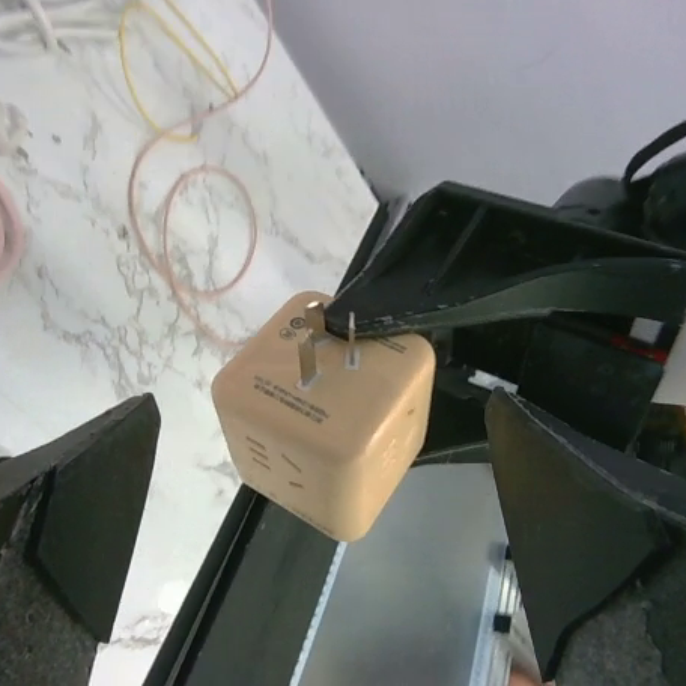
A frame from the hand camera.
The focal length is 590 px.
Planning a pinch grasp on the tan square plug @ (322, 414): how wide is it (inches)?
2.7
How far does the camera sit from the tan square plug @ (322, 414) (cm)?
17.1
